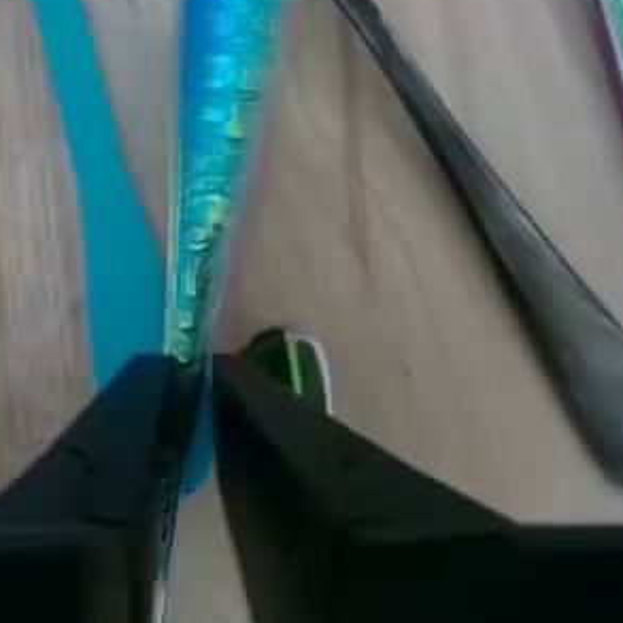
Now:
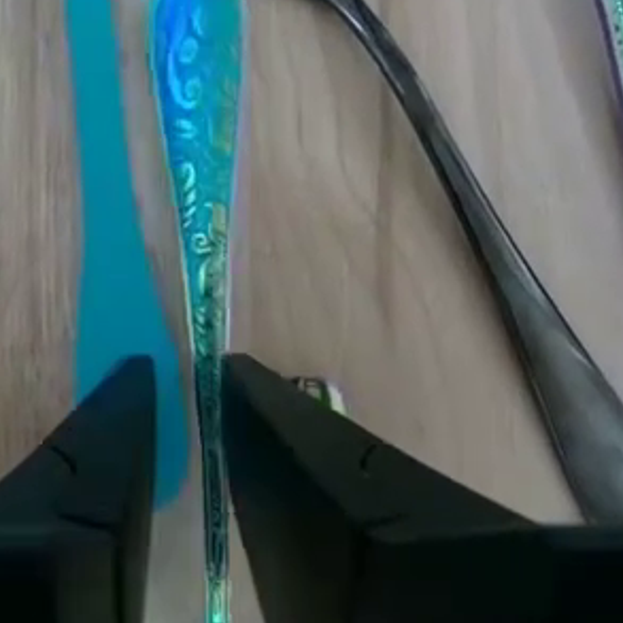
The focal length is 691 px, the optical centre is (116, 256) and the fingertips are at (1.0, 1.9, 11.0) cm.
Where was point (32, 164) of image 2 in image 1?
out of view
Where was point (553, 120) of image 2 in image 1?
[527, 39]
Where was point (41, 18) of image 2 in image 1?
out of view
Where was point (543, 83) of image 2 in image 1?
[513, 2]
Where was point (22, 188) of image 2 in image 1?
out of view
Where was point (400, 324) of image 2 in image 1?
[379, 265]
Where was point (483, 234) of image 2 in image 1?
[460, 168]
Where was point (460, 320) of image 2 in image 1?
[442, 256]
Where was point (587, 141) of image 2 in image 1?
[565, 56]
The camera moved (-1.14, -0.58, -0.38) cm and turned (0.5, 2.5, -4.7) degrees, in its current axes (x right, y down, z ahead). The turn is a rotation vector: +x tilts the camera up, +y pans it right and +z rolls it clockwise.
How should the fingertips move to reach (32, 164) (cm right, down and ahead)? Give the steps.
Match in image 1: out of view, so can't triangulate
Estimated depth ≈ 12.2 cm
Right of the camera = (x - centre x) × depth / focal length = (32 - 116) × 12.2 / 691 = -1.5 cm
Down from the camera = (y - centre y) × depth / focal length = (164 - 256) × 12.2 / 691 = -1.6 cm
From the fingertips = (right, down, depth) - fingertips = (-1.5, -1.6, 12.2) - (1.0, 1.9, 11.0) = (-2.5, -3.5, 1.2) cm
If I closed now, would that point be between the fingertips? no
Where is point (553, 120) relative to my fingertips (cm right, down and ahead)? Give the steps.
Match in image 1: (527, 39)
Lens distortion: small
With the camera's turn undone = (527, 39) rotated by (-0.5, -2.5, 4.7) degrees = (502, 83)
Parallax in x = 502 - 553 = -51 px
Pixels from centre = 502 - 116 = 386 px
Depth = (focal length × move right - pixels from centre × move ahead) / parallax = (691 × (-1.14) - 386 × (-0.38)) / (-51) = (-787.74 - (-146.68)) / (-51) = -641.06 / (-51) = 12.6 cm
Right of the camera = (x - centre x) × depth / focal length = (553 - 116) × 12.6 / 691 = 8.0 cm
Down from the camera = (y - centre y) × depth / focal length = (120 - 256) × 12.6 / 691 = -2.5 cm
From the fingertips = (right, down, depth) - fingertips = (8.0, -2.5, 12.6) - (1.0, 1.9, 11.0) = (7.0, -4.4, 1.6) cm
If I closed now, would that point be between the fingertips? no
